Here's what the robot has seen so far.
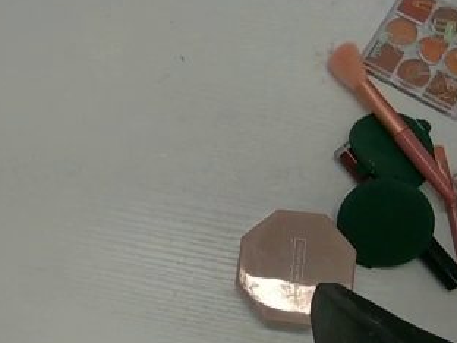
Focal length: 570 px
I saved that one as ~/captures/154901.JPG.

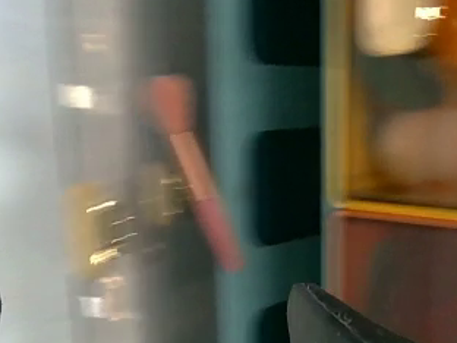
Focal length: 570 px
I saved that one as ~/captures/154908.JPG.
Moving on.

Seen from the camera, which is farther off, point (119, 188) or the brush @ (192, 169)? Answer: point (119, 188)
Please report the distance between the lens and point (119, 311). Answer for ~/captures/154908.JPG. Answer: approximately 377 mm
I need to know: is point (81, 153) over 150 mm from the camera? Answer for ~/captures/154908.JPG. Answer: yes
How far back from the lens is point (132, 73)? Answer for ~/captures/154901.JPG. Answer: approximately 381 mm
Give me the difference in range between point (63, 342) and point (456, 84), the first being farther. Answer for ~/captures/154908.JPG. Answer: approximately 116 mm
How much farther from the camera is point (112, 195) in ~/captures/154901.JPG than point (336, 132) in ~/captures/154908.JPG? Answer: 81 mm
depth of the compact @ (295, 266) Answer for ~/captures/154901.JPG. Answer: approximately 314 mm
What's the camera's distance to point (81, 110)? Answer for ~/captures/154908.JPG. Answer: approximately 353 mm
